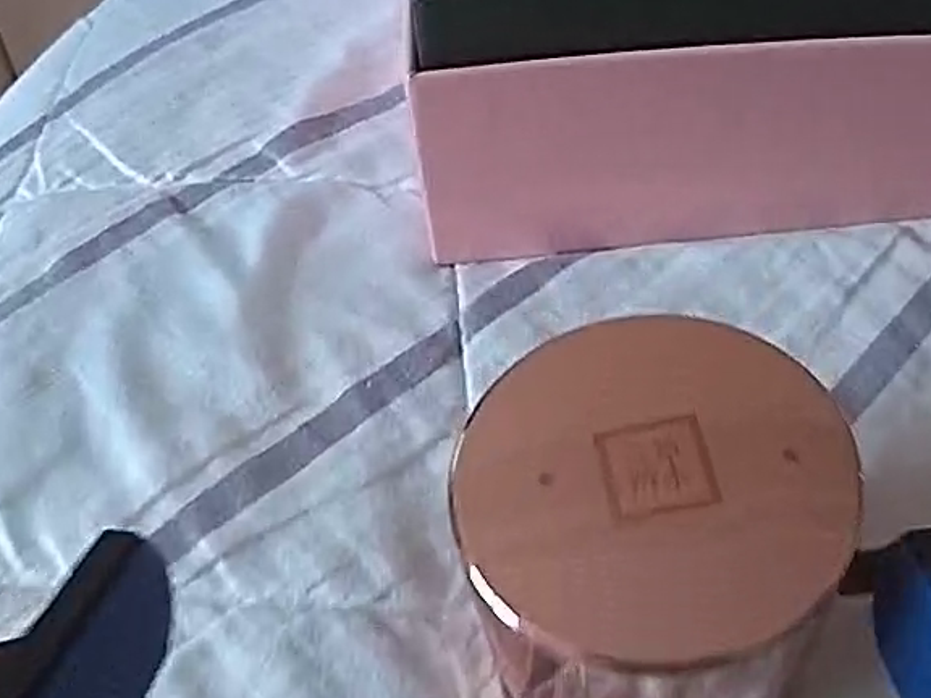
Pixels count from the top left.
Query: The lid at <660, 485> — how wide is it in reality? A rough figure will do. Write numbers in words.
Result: two inches
